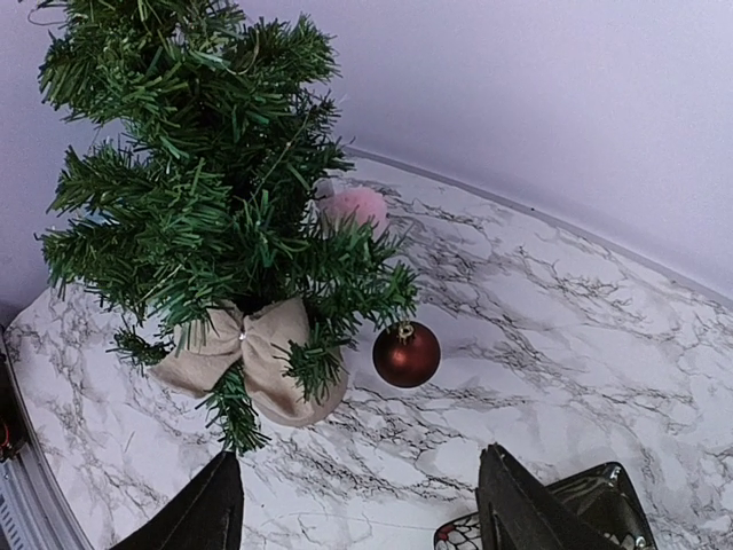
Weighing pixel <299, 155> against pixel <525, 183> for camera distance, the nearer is pixel <299, 155>.
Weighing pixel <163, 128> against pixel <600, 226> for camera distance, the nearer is pixel <163, 128>.
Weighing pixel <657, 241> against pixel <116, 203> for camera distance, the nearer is pixel <116, 203>.
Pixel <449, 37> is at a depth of forty-eight centimetres.
